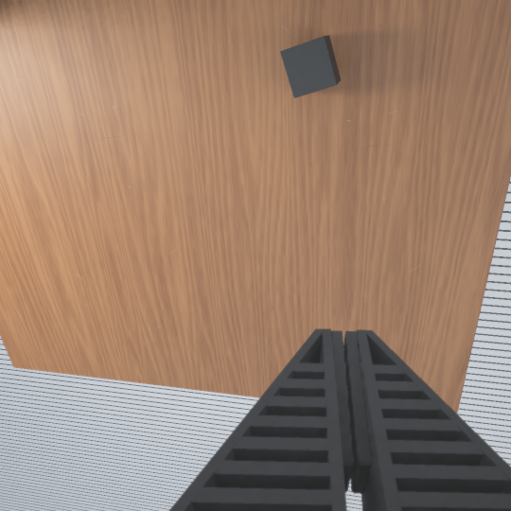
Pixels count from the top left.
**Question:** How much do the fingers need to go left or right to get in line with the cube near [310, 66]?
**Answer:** left: 5 millimetres

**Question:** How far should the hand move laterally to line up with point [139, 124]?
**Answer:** left: 163 millimetres

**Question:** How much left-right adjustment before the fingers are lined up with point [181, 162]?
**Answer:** left: 127 millimetres

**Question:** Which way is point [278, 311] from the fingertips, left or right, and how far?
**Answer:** left: 38 millimetres

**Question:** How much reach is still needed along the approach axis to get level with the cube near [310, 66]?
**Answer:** 276 millimetres

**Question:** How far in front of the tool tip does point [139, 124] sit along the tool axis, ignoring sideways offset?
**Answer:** 326 millimetres

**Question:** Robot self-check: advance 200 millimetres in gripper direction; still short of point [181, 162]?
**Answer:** yes

